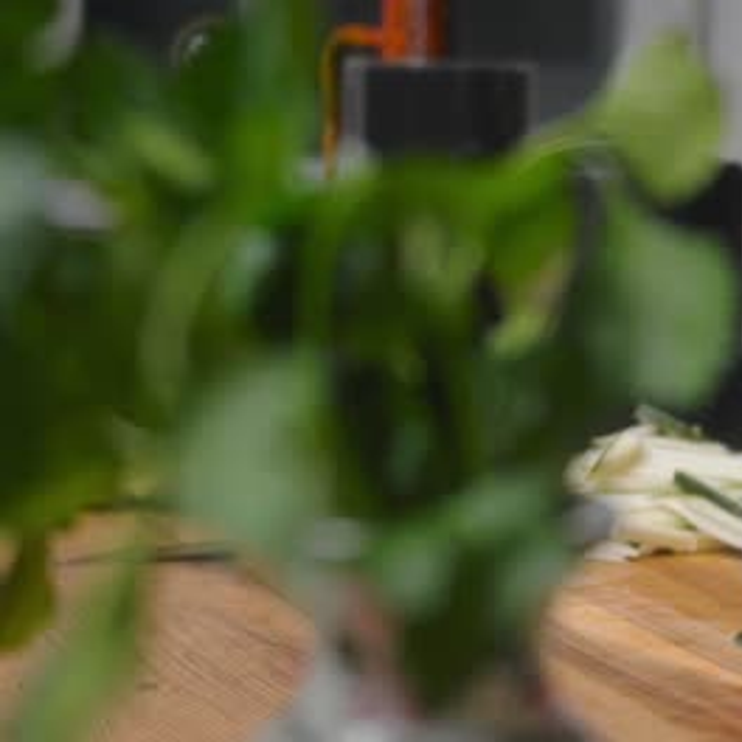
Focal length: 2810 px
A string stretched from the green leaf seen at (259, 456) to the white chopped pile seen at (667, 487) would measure 62.3 cm.
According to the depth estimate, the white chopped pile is 117.8 cm from the camera.
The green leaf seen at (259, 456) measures 3.8 cm across.
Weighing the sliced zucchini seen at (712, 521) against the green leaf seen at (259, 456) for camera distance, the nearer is the green leaf.
